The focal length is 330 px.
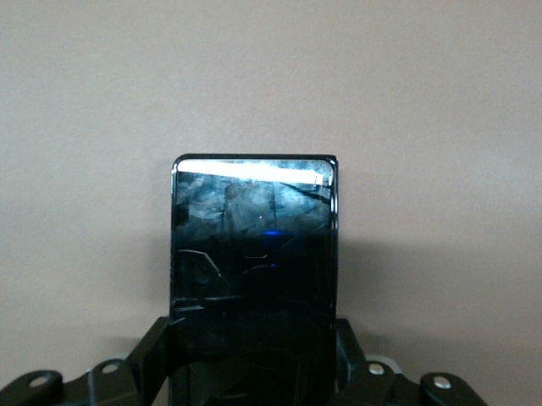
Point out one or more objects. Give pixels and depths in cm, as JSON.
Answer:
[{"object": "phone", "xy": [254, 236], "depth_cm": 13.2}]

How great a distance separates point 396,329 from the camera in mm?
161

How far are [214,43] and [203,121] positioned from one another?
37mm

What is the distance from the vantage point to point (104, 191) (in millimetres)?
153

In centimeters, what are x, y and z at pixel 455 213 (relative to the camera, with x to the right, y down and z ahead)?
(9.0, 0.3, 16.2)

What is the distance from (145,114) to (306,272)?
0.340 ft

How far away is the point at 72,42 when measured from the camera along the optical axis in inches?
5.96

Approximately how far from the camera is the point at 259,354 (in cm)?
13.1

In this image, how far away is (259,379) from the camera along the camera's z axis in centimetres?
13.1

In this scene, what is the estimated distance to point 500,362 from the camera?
6.45 inches

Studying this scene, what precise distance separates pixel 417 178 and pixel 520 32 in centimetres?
9.0

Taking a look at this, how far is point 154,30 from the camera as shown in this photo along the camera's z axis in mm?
153

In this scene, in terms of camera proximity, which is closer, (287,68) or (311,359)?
(311,359)

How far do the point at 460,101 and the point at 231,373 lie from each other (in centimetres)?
16.5

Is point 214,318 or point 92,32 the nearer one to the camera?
point 214,318

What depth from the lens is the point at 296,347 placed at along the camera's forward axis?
13.1 centimetres

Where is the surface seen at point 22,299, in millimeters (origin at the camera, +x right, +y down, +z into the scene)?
(-117, 43, 151)
